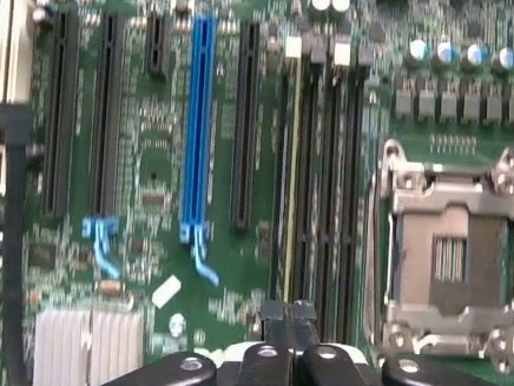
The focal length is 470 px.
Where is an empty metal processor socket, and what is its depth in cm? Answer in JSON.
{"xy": [449, 250], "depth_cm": 20.8}
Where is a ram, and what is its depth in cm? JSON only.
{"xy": [291, 227], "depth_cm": 20.6}
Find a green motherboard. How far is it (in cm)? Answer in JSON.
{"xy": [231, 48], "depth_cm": 21.1}
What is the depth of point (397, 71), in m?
0.213
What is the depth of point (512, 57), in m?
0.206
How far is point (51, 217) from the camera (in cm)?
20.6
